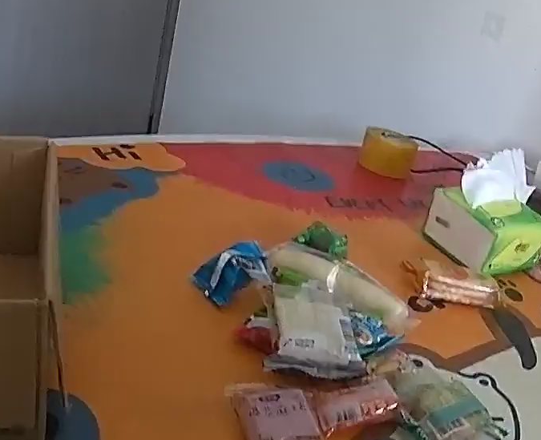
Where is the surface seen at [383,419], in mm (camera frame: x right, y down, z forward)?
(76, 126, 368)

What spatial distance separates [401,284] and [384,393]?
20.6cm

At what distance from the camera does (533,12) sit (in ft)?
3.38

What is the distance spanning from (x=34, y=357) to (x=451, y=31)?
3.842ft

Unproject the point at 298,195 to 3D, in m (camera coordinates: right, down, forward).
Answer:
(0.032, -0.028, 0.684)

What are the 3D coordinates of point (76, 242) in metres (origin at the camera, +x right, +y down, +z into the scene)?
(-0.162, 0.017, 0.482)

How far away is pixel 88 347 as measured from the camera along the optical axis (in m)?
0.37

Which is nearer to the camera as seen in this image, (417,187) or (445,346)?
(445,346)

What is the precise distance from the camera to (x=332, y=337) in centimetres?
37.1

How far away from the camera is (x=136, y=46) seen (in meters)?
2.15

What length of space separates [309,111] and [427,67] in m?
0.41

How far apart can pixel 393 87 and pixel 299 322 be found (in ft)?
3.53

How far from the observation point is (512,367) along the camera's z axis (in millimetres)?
476

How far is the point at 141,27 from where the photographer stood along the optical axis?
2118 mm

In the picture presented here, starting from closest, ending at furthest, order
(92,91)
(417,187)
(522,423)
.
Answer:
(522,423) → (417,187) → (92,91)

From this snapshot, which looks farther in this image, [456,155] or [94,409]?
[456,155]

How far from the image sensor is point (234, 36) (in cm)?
185.5

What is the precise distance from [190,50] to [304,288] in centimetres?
182.2

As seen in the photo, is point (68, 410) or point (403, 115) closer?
point (68, 410)

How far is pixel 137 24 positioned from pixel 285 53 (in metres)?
0.74

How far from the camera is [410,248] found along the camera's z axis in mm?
637

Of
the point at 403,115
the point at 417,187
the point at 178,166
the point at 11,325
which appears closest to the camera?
the point at 11,325

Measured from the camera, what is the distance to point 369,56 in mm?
1397
